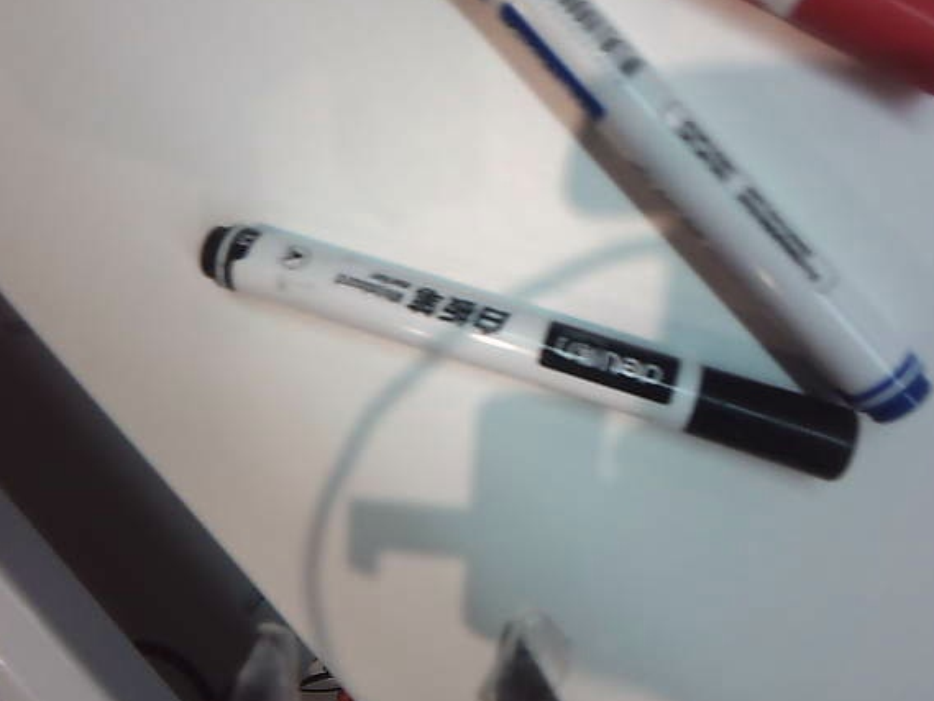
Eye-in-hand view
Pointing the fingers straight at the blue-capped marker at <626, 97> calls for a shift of 4 centimetres to the right and 5 centimetres up.
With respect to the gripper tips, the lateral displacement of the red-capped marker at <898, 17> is 8 centimetres to the right.
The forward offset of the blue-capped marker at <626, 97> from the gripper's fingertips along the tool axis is 8 centimetres.
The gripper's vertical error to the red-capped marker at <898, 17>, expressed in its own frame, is 6 centimetres up.
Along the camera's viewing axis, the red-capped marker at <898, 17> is 13 centimetres out.
